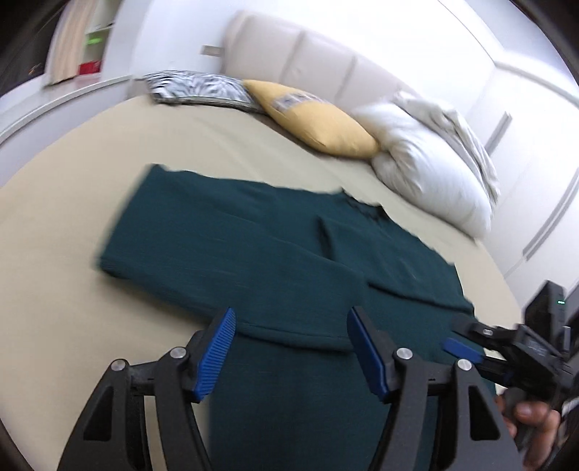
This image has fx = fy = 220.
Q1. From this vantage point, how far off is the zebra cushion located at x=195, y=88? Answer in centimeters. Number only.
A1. 44.4

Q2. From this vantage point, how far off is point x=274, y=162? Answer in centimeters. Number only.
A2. 37.7

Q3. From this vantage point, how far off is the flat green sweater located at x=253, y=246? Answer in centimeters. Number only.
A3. 20.2

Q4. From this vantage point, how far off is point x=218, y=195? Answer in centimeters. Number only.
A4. 23.1

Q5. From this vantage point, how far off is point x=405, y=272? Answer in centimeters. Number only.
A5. 28.7

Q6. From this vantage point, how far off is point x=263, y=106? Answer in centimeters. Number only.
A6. 56.9

